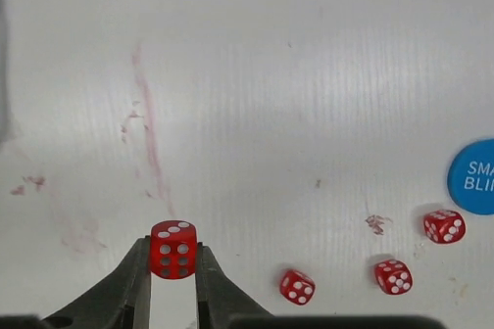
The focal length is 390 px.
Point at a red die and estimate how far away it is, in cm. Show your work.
Pixel: (173, 237)
Edge pixels: (173, 220), (173, 278)
Span in the image = 278 − 220 = 58 px
True span ≈ 2.3 cm
Depth = focal length × true span ÷ span in the image = 390 × 2.3 ÷ 58 = 15.5 cm
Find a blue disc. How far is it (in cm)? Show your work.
Pixel: (479, 170)
Edge pixels: (477, 141), (477, 213)
Span in the image = 213 − 141 = 72 px
True span ≈ 4.8 cm
Depth = focal length × true span ÷ span in the image = 390 × 4.8 ÷ 72 = 26.0 cm
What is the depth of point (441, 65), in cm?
23.7
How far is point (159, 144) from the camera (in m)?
0.249
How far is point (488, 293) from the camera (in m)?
0.265
